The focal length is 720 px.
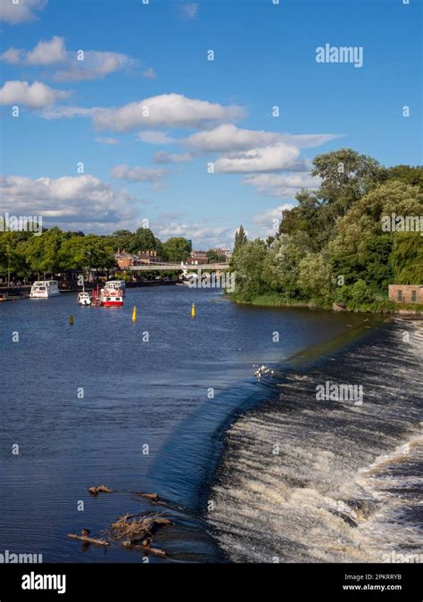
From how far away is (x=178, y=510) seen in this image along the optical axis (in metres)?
15.6

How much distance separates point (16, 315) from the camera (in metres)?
76.8

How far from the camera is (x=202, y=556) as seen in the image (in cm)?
1321

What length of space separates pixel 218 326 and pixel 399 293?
2450 centimetres

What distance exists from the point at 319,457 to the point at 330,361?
62.3 feet

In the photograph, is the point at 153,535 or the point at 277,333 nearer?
the point at 153,535

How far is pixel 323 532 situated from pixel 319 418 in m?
10.2

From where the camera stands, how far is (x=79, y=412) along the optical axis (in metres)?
25.8

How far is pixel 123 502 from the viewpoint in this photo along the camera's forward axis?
1609 centimetres

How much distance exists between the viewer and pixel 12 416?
25.2 metres

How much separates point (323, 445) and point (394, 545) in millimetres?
6984

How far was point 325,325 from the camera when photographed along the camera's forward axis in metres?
62.8

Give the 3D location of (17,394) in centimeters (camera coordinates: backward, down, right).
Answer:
(-2917, 381, -789)

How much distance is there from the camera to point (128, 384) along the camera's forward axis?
104ft

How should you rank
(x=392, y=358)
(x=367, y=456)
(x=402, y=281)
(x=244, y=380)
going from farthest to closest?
(x=402, y=281), (x=392, y=358), (x=244, y=380), (x=367, y=456)

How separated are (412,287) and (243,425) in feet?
181

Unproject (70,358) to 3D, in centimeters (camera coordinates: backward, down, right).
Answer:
(-4056, 328, -794)

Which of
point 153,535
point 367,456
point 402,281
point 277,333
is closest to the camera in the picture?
point 153,535

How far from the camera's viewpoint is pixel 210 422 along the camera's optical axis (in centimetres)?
2420

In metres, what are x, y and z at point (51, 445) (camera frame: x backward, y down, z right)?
(-21.45, 4.32, -4.79)

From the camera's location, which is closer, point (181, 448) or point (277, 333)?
point (181, 448)

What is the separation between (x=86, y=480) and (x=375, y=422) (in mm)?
11092

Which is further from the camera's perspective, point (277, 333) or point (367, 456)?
point (277, 333)
